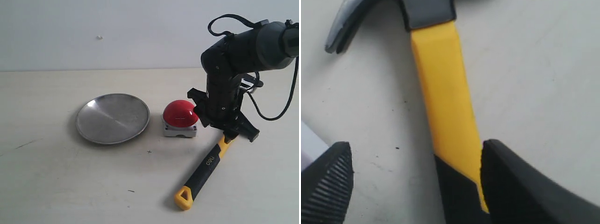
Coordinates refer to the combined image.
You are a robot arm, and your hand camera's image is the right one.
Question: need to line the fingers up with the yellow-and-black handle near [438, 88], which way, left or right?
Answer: right

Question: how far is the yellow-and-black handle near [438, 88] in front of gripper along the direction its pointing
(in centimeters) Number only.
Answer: 3.2

